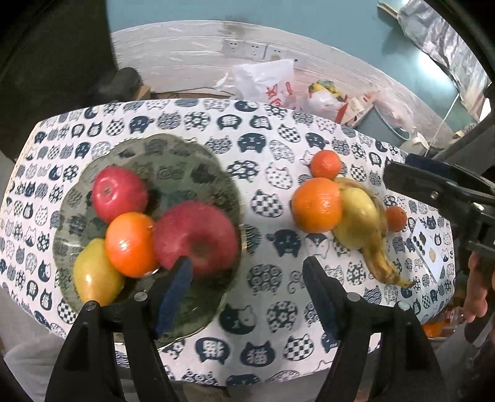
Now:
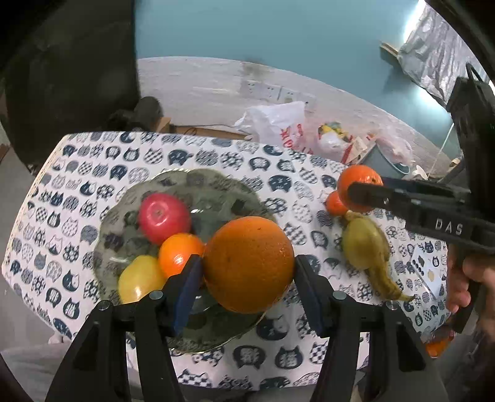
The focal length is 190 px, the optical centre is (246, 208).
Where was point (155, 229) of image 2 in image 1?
[104, 209]
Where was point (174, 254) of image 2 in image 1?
[118, 237]
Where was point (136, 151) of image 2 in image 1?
[99, 124]
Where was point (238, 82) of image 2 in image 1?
[220, 42]
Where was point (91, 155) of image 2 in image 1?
[59, 137]
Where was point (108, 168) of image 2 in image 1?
[73, 148]
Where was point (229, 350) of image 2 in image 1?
[190, 342]
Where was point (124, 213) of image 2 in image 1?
[86, 193]
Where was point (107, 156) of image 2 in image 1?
[73, 135]
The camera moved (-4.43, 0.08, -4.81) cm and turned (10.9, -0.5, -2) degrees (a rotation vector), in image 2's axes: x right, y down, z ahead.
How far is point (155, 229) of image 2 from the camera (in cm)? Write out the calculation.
In image 1: (104, 209)
Lens distortion: too large to triangulate
Depth by eye ≈ 21.1 cm
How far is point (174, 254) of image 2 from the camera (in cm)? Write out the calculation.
In image 1: (118, 237)
Lens distortion: too large to triangulate
Depth by eye ≈ 18.8 cm
